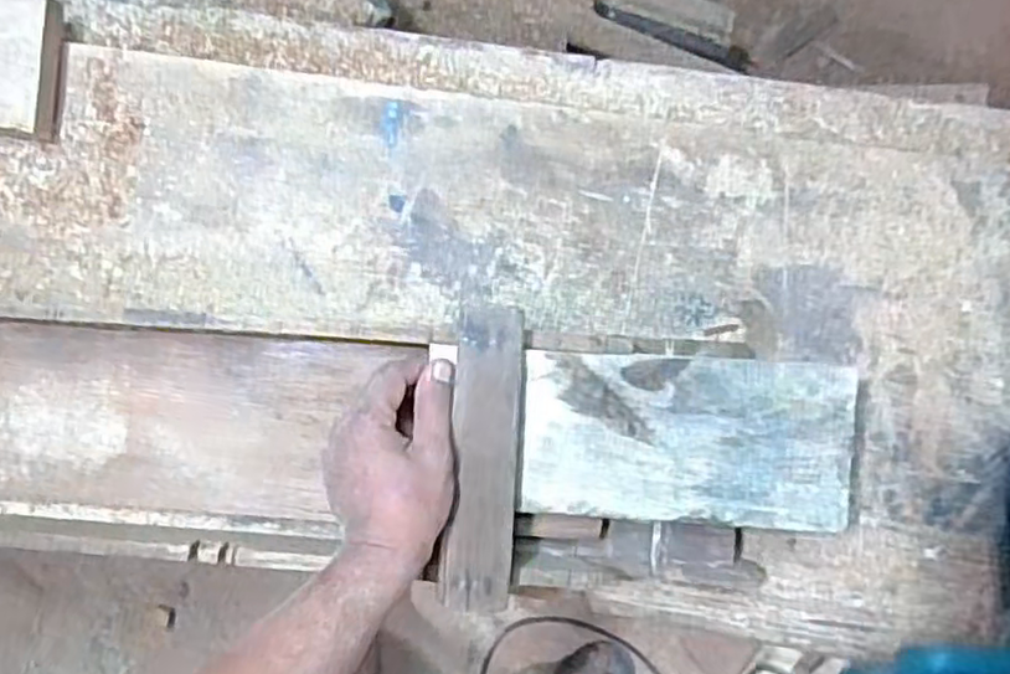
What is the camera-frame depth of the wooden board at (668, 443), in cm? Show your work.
Opposite edges: (523, 432), (855, 451)
True size across the line of sight ≈ 21.0 cm
Apparent size = √((855 - 523)² + (451 - 432)²) = 333 px
Focal length ≈ 830 px
Depth = focal length · true size / apparent size = 830 · 21.0 / 333 = 52.3 cm
